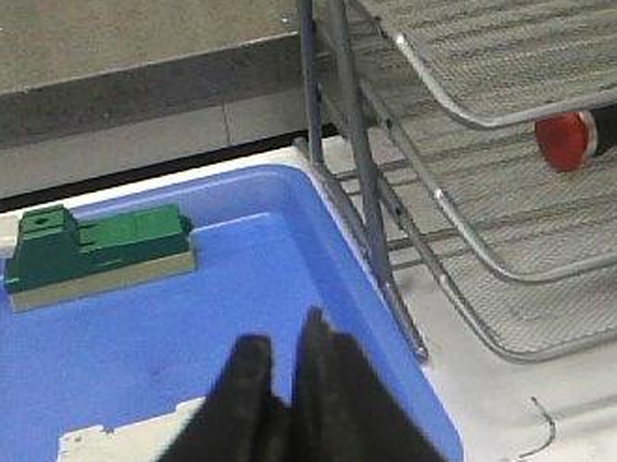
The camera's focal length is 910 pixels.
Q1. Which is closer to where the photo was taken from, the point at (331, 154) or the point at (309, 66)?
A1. the point at (309, 66)

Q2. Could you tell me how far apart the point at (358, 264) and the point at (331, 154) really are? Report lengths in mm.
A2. 194 millimeters

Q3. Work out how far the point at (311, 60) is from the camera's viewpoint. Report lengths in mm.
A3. 605 millimeters

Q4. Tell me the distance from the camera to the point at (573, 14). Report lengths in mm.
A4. 492 millimeters

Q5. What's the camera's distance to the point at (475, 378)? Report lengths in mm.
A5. 488 millimeters

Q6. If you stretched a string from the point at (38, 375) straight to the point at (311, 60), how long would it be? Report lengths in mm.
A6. 262 millimeters

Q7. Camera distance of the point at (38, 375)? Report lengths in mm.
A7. 530 millimeters

